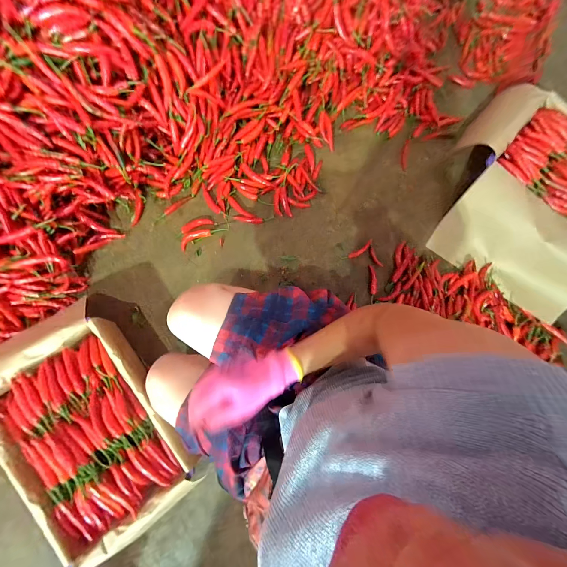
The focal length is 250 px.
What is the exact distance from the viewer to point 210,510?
72.2 centimetres

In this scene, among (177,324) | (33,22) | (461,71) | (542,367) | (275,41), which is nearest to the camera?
(542,367)

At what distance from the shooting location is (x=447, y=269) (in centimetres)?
82.1

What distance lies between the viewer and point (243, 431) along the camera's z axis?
48.8 centimetres

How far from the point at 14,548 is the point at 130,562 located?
0.365 m

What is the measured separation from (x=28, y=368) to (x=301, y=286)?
0.741m

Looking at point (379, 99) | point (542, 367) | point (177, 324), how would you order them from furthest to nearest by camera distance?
1. point (379, 99)
2. point (177, 324)
3. point (542, 367)

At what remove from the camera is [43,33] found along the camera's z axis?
0.575 meters

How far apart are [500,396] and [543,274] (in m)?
1.014

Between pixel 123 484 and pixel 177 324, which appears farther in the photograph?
pixel 123 484

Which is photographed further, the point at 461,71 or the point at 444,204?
the point at 461,71

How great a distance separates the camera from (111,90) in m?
0.643

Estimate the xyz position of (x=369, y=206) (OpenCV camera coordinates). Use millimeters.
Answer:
(301, -271, 873)

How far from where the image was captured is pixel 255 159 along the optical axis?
2.736ft

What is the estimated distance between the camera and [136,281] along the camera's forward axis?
31.08 inches

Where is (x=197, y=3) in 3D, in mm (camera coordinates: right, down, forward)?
(-244, -798, 710)

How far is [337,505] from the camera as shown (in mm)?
203

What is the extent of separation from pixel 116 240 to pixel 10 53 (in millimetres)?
454

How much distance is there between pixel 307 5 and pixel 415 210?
706mm

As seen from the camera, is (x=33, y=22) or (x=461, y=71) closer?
(x=33, y=22)

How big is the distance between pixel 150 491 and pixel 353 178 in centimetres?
106.2

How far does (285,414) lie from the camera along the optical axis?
446 mm

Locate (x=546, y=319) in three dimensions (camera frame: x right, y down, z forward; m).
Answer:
(0.956, 0.130, 0.905)
